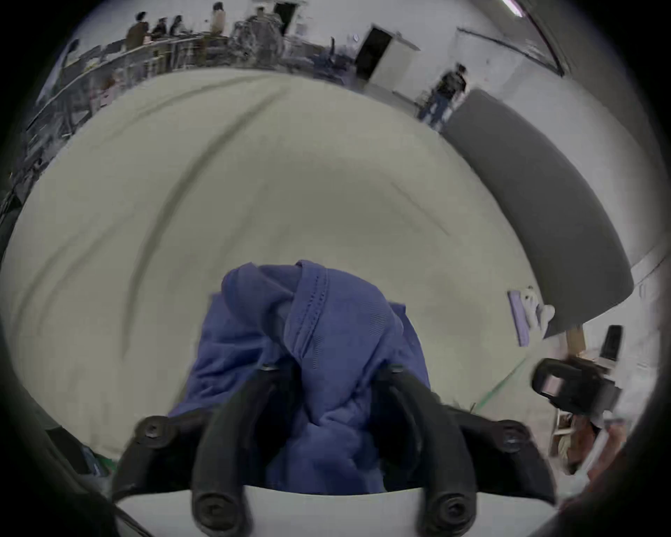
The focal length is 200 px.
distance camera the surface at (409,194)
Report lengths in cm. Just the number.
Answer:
41.0
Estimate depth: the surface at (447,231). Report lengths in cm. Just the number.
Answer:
40.7
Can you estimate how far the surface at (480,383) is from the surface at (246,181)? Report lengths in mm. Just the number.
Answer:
527
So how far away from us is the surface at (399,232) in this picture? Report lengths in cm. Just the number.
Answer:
33.1
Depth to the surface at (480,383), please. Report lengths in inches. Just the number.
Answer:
10.4
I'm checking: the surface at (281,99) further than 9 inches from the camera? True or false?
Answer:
true
